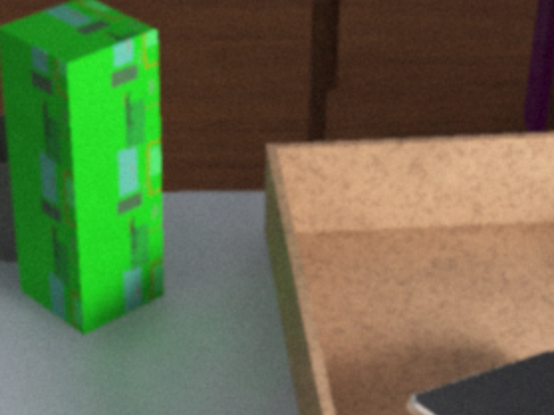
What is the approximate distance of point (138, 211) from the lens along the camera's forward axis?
1042 mm

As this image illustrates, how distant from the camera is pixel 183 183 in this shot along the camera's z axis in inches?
104.33

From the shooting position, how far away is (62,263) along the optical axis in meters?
1.038

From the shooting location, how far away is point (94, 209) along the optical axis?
1012mm

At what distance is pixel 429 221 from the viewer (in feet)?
3.848
